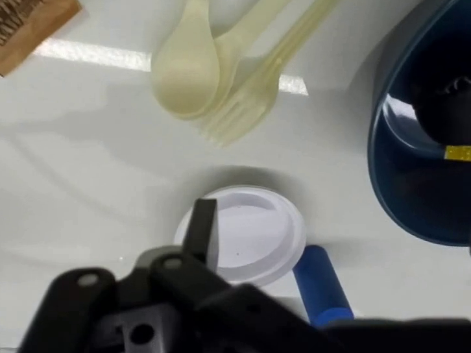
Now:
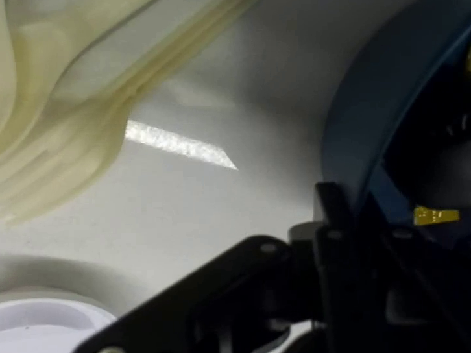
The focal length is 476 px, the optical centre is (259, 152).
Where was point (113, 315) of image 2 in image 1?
[288, 200]
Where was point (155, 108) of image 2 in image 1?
[293, 67]
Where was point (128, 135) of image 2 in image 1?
[280, 88]
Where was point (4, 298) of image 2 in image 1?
[225, 189]
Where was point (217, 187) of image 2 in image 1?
[342, 114]
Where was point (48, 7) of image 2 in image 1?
[228, 23]
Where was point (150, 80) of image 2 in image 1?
[288, 52]
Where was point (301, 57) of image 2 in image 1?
[388, 18]
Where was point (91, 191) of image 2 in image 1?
[263, 123]
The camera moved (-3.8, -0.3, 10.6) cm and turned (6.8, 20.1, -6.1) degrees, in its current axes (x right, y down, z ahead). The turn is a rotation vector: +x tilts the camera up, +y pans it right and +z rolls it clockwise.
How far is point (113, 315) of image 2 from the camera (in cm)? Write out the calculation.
Same point in image 1: (288, 200)
Lens distortion: small
Without the rotation = (288, 200) rotated by (-6.8, -20.1, 6.1) degrees = (107, 256)
Shift in y = 256 - 315 = -59 px
Pixels from centre = 256 - 152 = 104 px
Depth = (focal length × move down - pixels from centre × move ahead) / shift = (476 × (-0.3) - 104 × 10.6) / (-59) = (-142.8 - 1102.4) / (-59) = -1245.2 / (-59) = 21.1 cm
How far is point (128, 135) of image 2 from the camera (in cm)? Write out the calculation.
Same point in image 1: (280, 88)
Lens distortion: small
Without the rotation = (280, 88) rotated by (-6.8, -20.1, 6.1) degrees = (113, 137)
Shift in x = 113 - 128 = -15 px
Pixels from centre = 113 - 259 = -146 px
Depth = (focal length × move right - pixels from centre × move ahead) / shift = (476 × (-3.8) - (-146) × 10.6) / (-15) = (-1808.8 - (-1547.6)) / (-15) = -261.2 / (-15) = 17.4 cm
